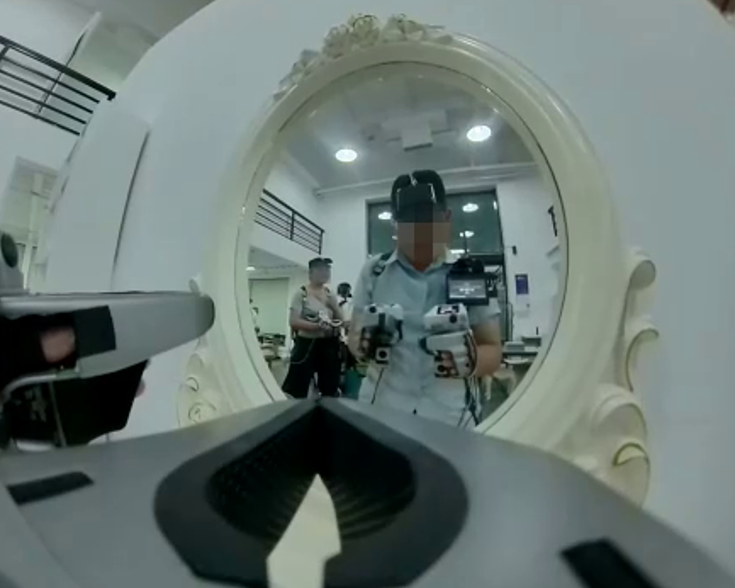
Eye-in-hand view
[request] Let me know whether the spot at x=214, y=294 is farther from the camera than 18 centimetres. Write 1 for yes and 0 for no.
[reply] 1
[request] At what distance from the camera does the spot at x=377, y=53 appear? Roughly is fine. Don't use digits.
[reply] Thirty-one centimetres
[request] Would the spot at x=240, y=316 be more than 73 centimetres from the camera in this shot? Write 1 for yes and 0 for no.
[reply] 0
[request] Which sits closer to the camera, the spot at x=253, y=84 or the spot at x=435, y=68, in this frame?
[reply] The spot at x=435, y=68
[request] Please tell me the depth of the spot at x=102, y=339 as seen from the camera. Roughly is fine. Don't use digits.
[reply] Six centimetres
[request] From where this photo was taken, how far away is the spot at x=352, y=62? Roughly is fine. Don't use digits.
[reply] Thirty-two centimetres
[request] Estimate, in the real 3D scene, the distance from the spot at x=435, y=68 to the spot at x=377, y=53. Roughly is fine. Don't use digits.
[reply] Nine centimetres
